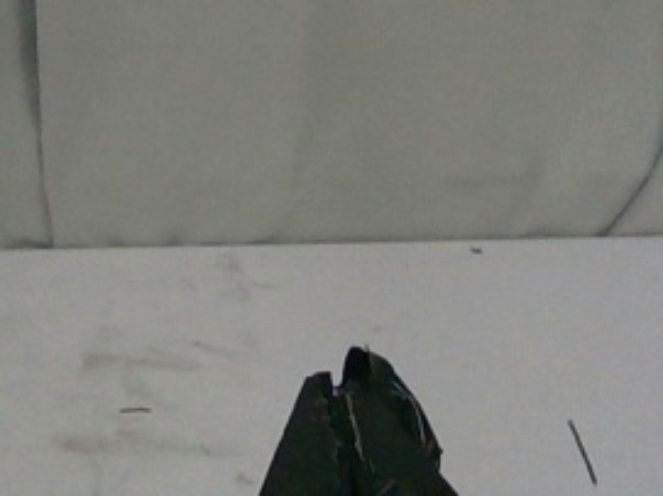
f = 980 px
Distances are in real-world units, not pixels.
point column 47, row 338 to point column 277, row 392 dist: 12.7 centimetres
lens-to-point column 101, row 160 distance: 52.2 centimetres
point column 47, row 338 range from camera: 50.9 centimetres
